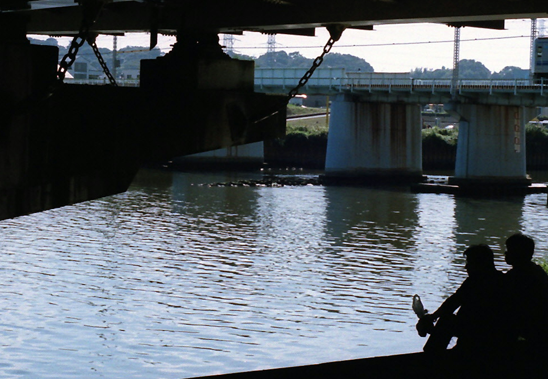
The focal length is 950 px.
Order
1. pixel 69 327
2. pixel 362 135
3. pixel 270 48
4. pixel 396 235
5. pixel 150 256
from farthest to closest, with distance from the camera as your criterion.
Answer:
pixel 362 135
pixel 270 48
pixel 396 235
pixel 150 256
pixel 69 327

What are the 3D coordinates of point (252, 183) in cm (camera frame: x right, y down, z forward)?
(-138, -37, 6096)

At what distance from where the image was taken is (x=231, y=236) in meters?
36.1

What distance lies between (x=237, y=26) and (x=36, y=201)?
5.77 meters

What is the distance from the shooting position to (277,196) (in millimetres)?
53664

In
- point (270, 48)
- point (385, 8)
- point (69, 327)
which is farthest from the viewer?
point (270, 48)

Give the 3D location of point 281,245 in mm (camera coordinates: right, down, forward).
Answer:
(254, 1982, 33866)

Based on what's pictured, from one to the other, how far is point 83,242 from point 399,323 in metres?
15.2

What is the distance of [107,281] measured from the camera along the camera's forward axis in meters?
25.6

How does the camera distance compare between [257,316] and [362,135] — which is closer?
[257,316]

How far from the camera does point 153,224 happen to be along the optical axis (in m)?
38.6

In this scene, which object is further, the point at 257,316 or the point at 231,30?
the point at 257,316

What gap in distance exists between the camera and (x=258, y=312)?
21990mm

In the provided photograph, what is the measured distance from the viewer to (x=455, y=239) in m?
36.4

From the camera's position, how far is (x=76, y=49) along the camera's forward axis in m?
10.1

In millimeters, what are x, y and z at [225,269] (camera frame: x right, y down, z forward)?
(-1407, 2355, 28269)

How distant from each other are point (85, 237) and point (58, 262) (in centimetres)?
557

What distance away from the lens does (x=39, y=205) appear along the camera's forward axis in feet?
34.7

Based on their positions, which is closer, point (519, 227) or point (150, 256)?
point (150, 256)

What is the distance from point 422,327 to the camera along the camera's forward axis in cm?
645

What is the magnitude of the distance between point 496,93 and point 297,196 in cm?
1674

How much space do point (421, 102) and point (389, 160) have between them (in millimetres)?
4824

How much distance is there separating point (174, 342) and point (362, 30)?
731 centimetres
